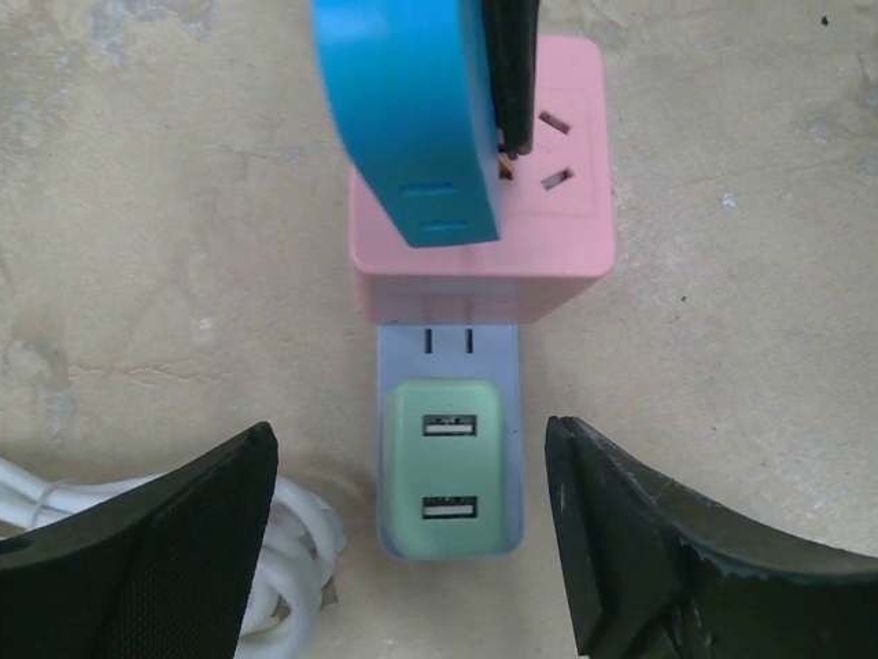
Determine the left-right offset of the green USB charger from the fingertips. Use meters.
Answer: Right by 0.006 m
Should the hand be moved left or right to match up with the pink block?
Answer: Right
